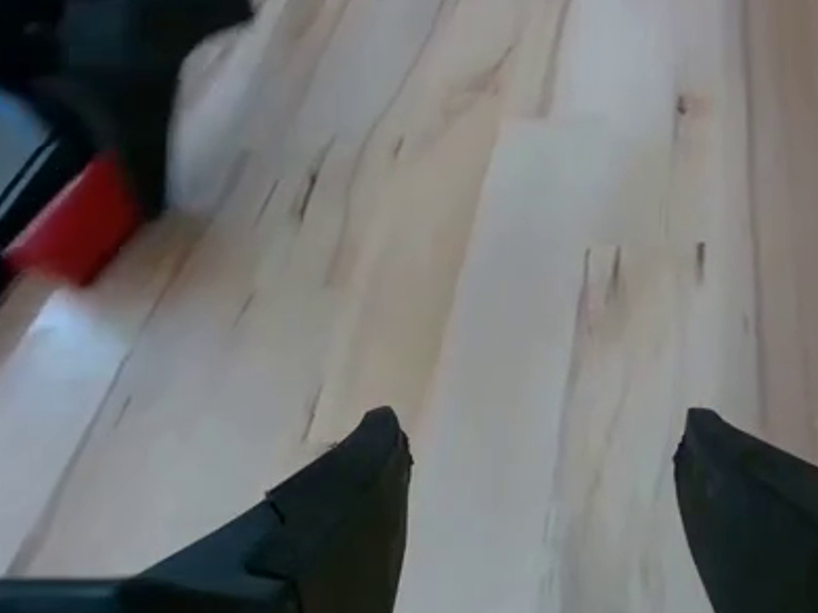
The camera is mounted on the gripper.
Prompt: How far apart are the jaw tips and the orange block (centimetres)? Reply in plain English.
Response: I'd put it at 26.5 centimeters.

